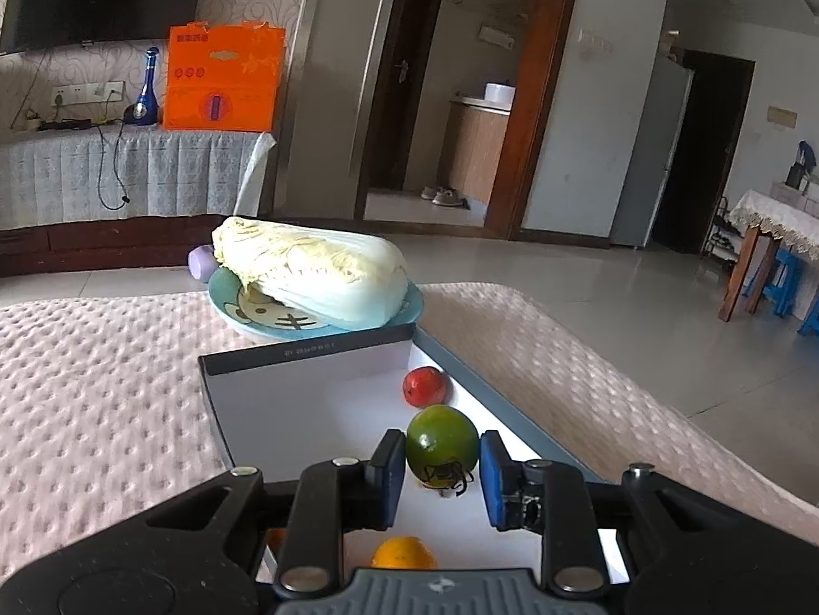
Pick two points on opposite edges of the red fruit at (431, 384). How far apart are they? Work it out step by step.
True span ≈ 3.5 cm
Opposite edges: (402, 393), (448, 380)
Apparent span = √((448 - 402)² + (393 - 380)²) = 48 px
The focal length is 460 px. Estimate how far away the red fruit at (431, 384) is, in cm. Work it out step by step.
Depth = focal length × true span / apparent span = 460 × 3.5 / 48 = 33.5 cm
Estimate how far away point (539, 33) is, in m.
2.222
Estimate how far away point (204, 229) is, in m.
1.507
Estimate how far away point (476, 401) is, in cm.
32.5
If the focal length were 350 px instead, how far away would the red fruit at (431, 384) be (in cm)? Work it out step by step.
Depth = focal length × true span / apparent span = 350 × 3.5 / 48 = 25.5 cm
